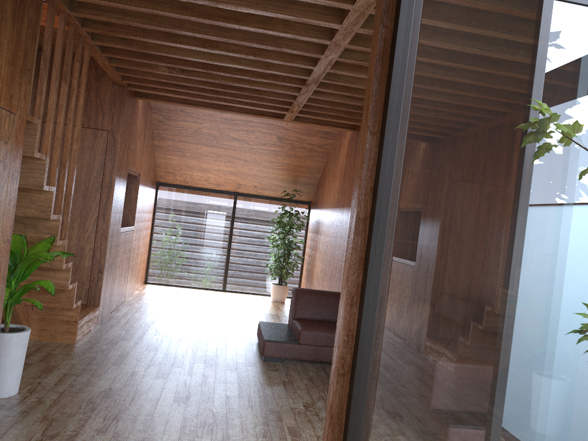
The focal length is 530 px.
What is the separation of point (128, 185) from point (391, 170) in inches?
204

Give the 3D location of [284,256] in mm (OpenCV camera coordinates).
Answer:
(-131, 527, 7786)

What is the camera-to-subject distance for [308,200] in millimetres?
8405

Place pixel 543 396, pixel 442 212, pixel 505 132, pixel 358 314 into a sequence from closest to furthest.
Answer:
pixel 543 396
pixel 505 132
pixel 442 212
pixel 358 314

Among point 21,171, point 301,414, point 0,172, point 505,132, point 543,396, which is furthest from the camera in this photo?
point 301,414

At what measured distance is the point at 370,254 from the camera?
200cm

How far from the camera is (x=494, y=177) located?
1180 mm

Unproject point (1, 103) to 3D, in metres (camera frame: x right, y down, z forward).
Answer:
(-1.34, -0.54, 2.48)

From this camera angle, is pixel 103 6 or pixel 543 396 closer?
pixel 543 396

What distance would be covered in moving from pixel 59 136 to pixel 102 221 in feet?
5.81

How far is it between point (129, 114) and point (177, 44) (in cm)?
202

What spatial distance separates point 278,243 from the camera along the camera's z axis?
7946 mm

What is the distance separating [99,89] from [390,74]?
388 cm

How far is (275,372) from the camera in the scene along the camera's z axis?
423 centimetres

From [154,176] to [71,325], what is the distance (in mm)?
3765

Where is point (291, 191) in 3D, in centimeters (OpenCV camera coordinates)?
(-4, -45, 820)

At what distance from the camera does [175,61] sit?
4.15 m

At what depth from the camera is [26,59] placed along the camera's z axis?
8.86ft

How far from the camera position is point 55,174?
3.48 m

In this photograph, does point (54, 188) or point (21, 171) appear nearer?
point (21, 171)

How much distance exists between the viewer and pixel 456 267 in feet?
4.31

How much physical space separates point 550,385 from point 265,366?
3.66 metres

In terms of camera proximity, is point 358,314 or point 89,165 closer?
point 358,314
